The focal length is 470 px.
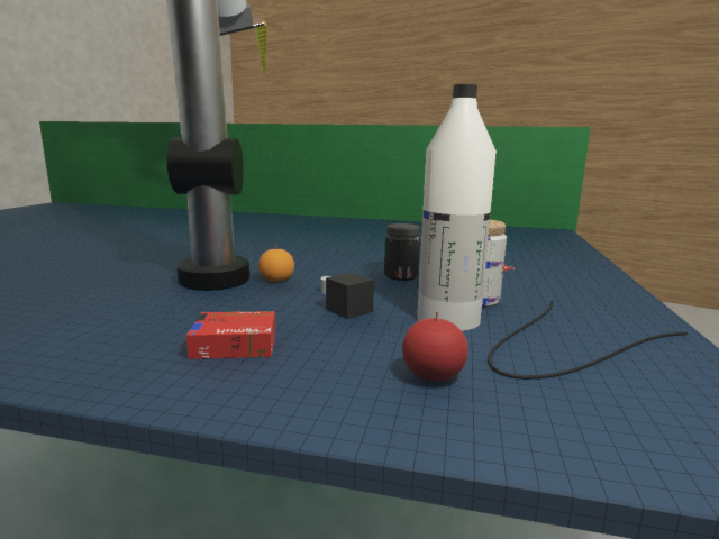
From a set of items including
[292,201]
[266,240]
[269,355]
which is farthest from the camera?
[292,201]

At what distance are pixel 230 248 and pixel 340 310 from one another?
0.836ft

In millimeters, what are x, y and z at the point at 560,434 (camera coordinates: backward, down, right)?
(-404, 142, 173)

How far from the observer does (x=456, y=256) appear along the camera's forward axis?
59.8 centimetres

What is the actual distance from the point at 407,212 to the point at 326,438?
46.09 inches

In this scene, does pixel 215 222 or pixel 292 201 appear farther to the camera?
pixel 292 201

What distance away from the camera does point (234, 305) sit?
2.304 feet

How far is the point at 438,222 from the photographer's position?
597mm

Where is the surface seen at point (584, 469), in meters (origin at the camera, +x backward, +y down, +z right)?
(-0.360, 0.154, 0.173)

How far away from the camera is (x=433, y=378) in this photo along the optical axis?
0.472 m

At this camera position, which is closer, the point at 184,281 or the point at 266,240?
the point at 184,281

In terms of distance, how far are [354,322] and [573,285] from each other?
436mm

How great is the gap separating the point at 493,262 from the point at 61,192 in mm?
1727

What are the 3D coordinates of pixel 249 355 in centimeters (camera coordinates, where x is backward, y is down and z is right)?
(-53.4, 9.8, -12.5)

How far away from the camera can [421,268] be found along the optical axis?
0.638 meters

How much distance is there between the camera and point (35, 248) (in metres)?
1.038

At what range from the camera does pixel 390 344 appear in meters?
0.579

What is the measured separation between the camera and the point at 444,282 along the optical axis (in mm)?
610

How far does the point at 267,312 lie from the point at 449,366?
9.67 inches

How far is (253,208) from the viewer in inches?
63.55

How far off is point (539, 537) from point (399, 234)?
1.011 metres

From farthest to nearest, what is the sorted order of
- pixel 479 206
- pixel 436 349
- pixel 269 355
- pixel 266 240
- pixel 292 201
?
pixel 292 201
pixel 266 240
pixel 479 206
pixel 269 355
pixel 436 349
